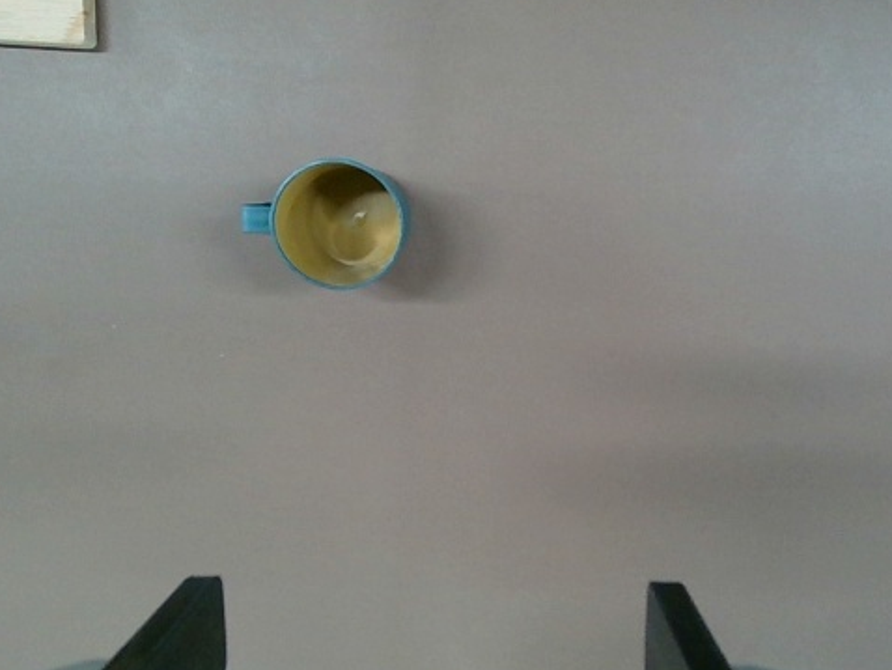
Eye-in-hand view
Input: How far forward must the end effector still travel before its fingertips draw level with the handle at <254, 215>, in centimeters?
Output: 31.1 centimeters in the pointing direction.
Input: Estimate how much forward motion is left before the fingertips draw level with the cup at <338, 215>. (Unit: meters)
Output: Approximately 0.396 meters.
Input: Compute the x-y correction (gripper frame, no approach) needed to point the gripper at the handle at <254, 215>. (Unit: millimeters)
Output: It's 136 millimeters left and 101 millimeters up.
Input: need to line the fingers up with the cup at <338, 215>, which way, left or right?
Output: Left, I think.
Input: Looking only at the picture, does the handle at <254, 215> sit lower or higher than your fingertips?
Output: In the picture, the handle at <254, 215> appears higher than the fingertips.
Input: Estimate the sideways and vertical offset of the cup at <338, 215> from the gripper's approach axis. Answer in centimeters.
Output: You'd move 9.9 centimeters left and 10.5 centimeters up.
